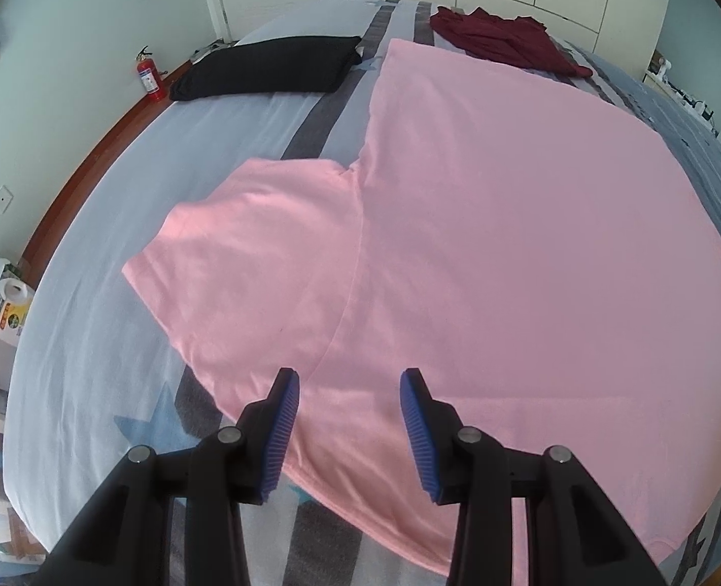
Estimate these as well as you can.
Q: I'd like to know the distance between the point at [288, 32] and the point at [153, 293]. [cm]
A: 68.8 centimeters
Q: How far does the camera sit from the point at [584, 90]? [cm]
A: 41.9 centimeters
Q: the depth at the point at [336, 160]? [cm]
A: 28.5 centimeters
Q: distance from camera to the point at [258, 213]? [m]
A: 0.249 meters
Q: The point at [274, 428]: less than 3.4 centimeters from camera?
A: No
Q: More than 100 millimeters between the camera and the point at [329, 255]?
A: Yes
